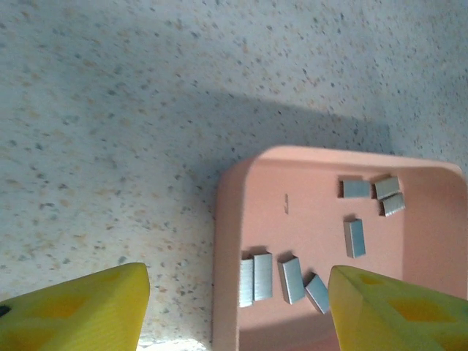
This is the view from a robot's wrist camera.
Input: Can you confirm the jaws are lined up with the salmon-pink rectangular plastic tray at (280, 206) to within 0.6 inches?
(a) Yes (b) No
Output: (b)
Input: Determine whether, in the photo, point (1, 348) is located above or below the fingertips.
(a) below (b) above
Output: (a)
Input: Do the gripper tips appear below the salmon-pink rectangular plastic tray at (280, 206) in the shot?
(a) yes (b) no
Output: (a)
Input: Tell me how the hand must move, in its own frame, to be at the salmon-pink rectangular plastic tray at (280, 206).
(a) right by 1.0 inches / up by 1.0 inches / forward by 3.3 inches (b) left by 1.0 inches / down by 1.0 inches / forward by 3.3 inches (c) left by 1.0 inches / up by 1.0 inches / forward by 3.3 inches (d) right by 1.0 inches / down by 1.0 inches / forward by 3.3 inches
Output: (d)
